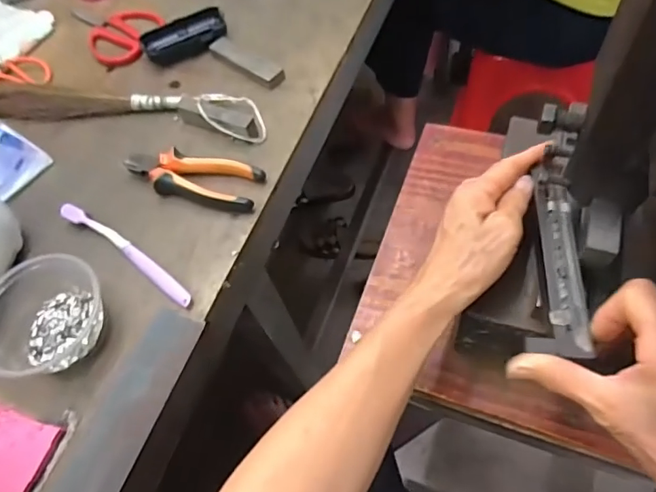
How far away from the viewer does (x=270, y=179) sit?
0.513 m

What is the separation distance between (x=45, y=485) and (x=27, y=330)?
0.448 feet

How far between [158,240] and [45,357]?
143 millimetres

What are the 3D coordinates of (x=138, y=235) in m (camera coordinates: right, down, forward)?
(-0.192, -0.011, 0.497)

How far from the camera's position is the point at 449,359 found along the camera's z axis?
42.6 cm

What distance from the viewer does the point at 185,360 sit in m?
0.418

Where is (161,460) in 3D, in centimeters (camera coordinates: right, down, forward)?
(-14.5, 18.6, 42.6)

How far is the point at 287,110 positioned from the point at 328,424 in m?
0.378

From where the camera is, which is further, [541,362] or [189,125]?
[189,125]

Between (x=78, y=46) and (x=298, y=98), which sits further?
(x=78, y=46)

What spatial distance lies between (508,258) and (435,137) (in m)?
0.258

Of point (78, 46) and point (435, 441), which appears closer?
point (78, 46)

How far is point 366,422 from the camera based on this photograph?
298mm

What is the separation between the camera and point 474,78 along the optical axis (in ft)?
3.234

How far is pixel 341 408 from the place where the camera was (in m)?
0.294

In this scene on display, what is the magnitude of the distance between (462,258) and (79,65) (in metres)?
0.576

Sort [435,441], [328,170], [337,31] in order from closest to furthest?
[337,31]
[435,441]
[328,170]

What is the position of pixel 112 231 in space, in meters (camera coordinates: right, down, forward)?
(-0.221, -0.014, 0.501)

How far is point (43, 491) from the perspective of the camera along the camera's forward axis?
38.5cm

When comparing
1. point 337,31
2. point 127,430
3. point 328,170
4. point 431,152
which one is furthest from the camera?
point 328,170

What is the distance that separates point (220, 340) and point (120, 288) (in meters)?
0.106

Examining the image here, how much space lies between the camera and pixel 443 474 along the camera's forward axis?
38.52 inches

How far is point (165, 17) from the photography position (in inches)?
26.06
